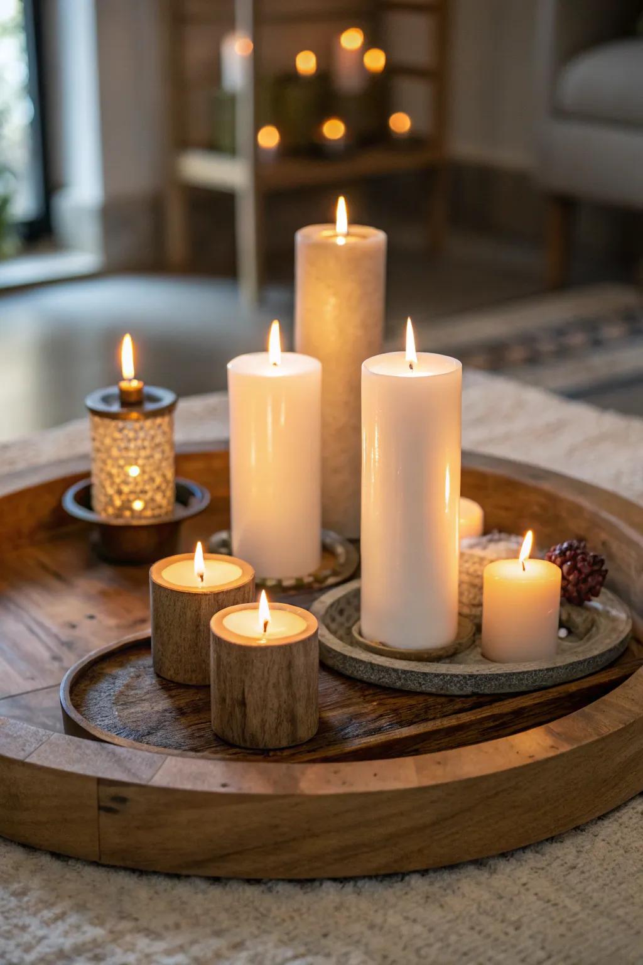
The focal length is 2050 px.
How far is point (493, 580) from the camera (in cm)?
148.0
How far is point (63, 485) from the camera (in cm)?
174.7
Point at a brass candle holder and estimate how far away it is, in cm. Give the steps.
Position in the image: (134, 472)
Edges: (126, 335), (138, 561)
Size in pixels = sqrt((138 - 126)**2 + (561 - 335)**2) = 226 px
True size ~ 18.4 cm
Distance = focal length * true size / size in pixels = 2050 * 18.4 / 226 = 166.9 cm
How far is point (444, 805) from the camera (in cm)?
133.5
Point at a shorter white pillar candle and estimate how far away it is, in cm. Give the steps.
Position in the image: (275, 459)
Edges: (274, 322), (279, 577)
Size in pixels = sqrt((279 - 274)**2 + (577 - 322)**2) = 255 px
True size ~ 19.7 cm
Distance = focal length * true size / size in pixels = 2050 * 19.7 / 255 = 158.4 cm
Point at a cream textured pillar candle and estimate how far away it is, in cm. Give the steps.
Position in the image: (341, 347)
Edges: (341, 199), (344, 534)
Size in pixels = sqrt((344 - 341)**2 + (534 - 199)**2) = 335 px
True size ~ 27.4 cm
Distance = focal length * true size / size in pixels = 2050 * 27.4 / 335 = 167.7 cm
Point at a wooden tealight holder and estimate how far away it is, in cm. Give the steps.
Position in the image: (264, 684)
Edges: (266, 748), (270, 605)
Size in pixels = sqrt((270 - 266)**2 + (748 - 605)**2) = 143 px
True size ~ 9.6 cm
Distance = focal length * true size / size in pixels = 2050 * 9.6 / 143 = 137.6 cm
